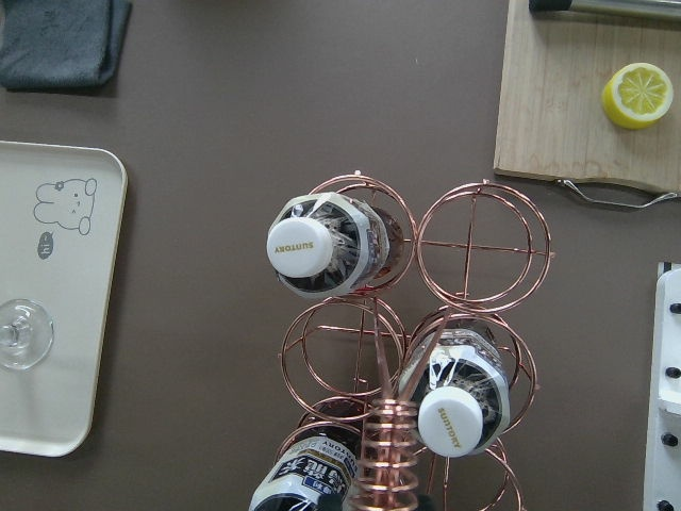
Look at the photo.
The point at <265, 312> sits 49.6 cm from the camera.
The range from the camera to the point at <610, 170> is 49.1 cm.
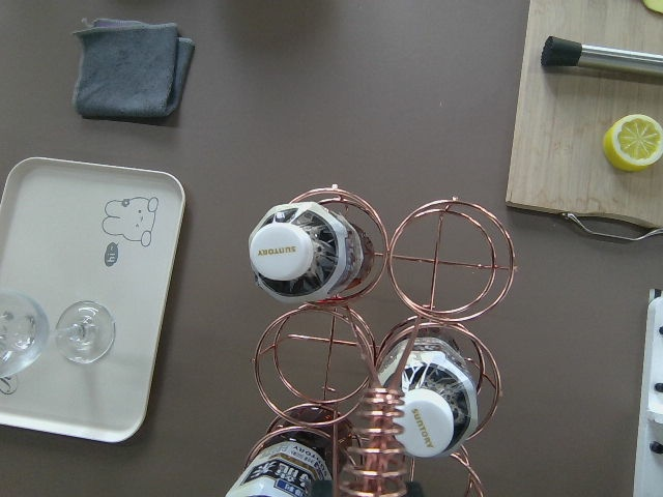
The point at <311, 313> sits 55.1 cm from the camera.
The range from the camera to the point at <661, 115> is 56.3 cm.
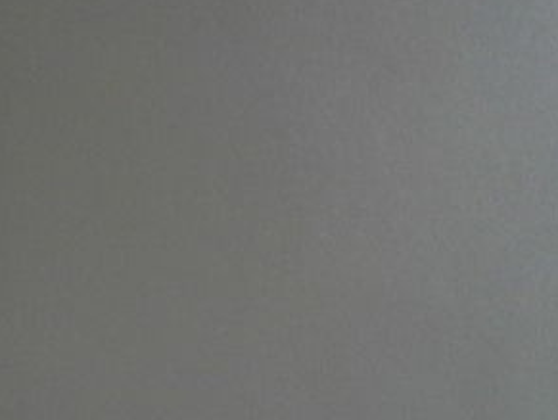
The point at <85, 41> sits 34.5 cm from the camera.
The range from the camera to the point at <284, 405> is 37.6 cm.
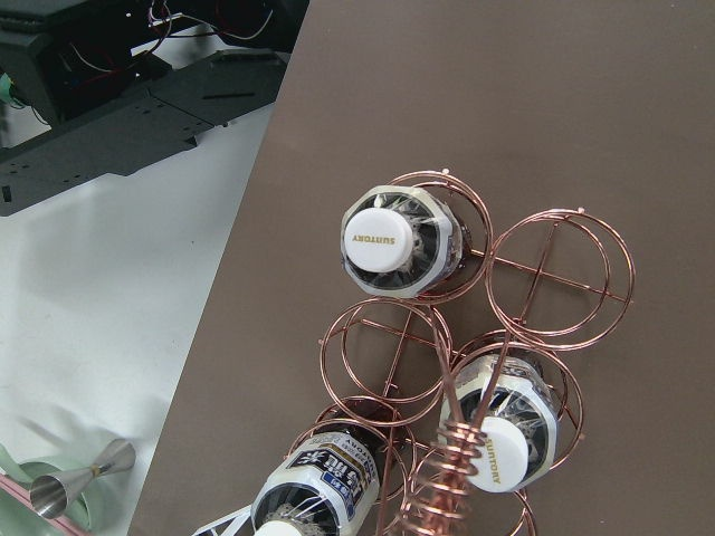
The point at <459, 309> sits 44.2 cm from the camera.
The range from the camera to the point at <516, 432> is 23.2 cm.
